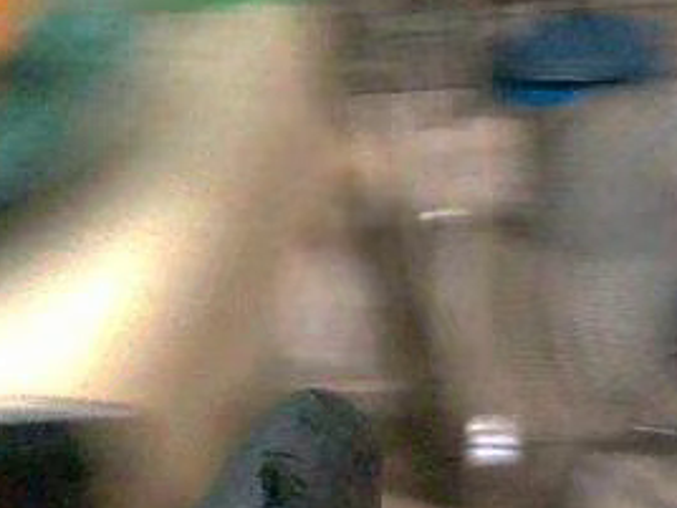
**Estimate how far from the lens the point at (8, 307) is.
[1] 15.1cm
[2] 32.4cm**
[2]

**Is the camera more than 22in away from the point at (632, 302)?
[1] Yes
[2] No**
[1]

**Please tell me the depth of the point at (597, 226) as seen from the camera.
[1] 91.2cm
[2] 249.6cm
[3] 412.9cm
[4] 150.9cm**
[1]

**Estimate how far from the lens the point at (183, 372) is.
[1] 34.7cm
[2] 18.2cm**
[1]

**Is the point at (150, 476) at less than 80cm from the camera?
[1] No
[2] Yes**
[2]

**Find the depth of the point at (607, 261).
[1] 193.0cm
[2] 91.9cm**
[2]

